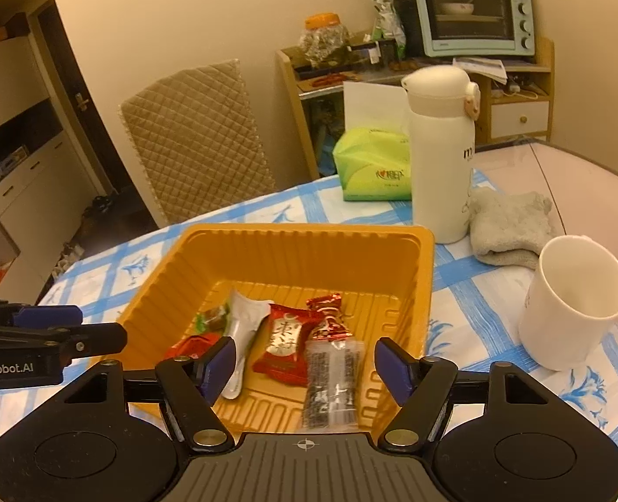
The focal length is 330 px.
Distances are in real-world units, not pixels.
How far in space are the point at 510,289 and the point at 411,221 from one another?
0.497 feet

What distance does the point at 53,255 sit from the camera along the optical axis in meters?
1.936

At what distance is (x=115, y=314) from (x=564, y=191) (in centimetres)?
66.5

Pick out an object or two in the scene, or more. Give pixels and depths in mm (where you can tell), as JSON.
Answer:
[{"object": "smooth white mug", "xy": [577, 304]}, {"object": "grey cloth", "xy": [512, 224], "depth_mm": 310}, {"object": "white flask", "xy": [442, 155], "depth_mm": 279}, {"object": "twisted red foil candy", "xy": [328, 317], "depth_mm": 286}]

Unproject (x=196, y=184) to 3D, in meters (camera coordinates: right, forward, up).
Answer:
(-0.390, 1.073, 0.232)

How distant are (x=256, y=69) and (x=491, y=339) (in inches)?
45.43

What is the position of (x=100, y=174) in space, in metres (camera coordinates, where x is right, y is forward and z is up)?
(-2.016, 2.654, 0.763)

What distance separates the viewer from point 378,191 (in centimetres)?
41.6

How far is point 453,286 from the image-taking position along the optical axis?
0.300 m

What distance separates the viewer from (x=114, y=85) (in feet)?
3.226

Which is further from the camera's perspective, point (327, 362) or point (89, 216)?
point (89, 216)

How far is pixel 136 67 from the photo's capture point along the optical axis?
3.157 ft

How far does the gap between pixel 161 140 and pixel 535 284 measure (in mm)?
1084

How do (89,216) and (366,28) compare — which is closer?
(366,28)

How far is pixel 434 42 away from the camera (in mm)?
782

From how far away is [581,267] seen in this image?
0.655 ft

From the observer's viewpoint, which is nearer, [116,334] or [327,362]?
[116,334]

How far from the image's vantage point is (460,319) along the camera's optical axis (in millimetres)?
270
